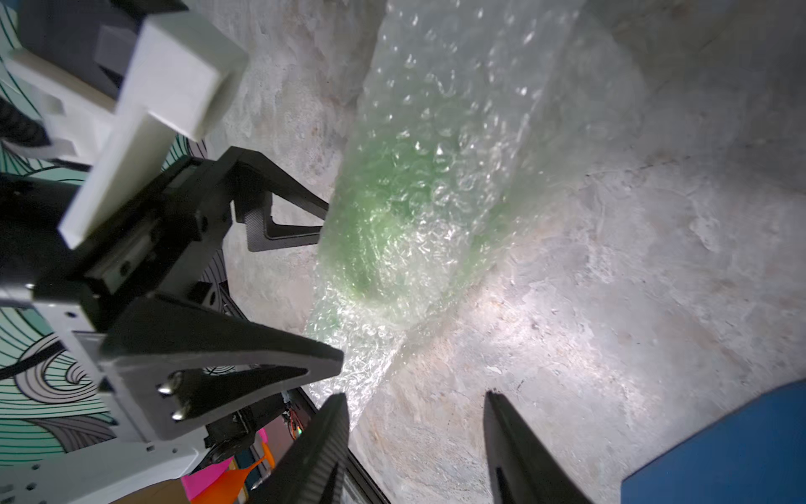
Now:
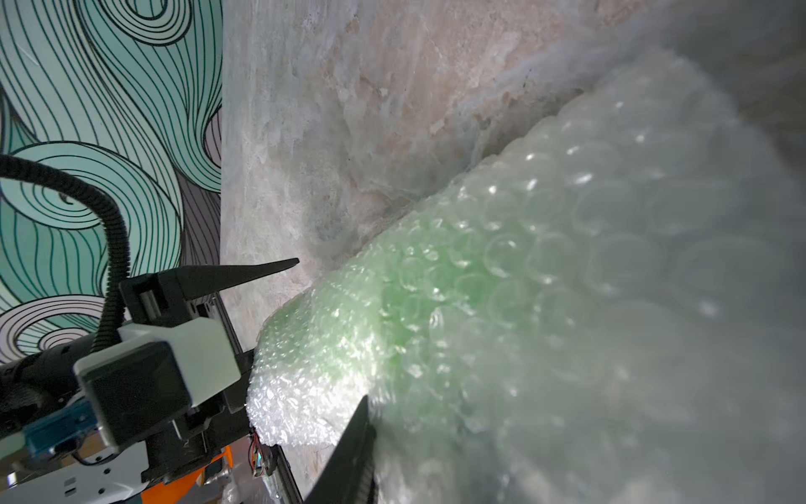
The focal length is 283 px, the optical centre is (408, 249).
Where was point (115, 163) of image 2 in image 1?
hidden
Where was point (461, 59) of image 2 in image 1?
out of view
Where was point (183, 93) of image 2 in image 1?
hidden
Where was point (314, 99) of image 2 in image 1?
[285, 45]
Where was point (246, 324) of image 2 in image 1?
[262, 309]
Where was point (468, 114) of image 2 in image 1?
out of view
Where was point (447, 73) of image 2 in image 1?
out of view
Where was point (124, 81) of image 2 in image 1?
hidden
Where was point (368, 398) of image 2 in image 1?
moved
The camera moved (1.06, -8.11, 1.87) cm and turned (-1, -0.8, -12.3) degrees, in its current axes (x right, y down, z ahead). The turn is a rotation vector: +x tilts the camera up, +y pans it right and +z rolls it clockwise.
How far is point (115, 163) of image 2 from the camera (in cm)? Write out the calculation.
Same point in image 1: hidden, so can't triangulate
Estimated depth ≈ 46.6 cm
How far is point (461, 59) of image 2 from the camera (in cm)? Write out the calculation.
Same point in image 1: out of view, so can't triangulate
Estimated depth ≈ 14.1 cm
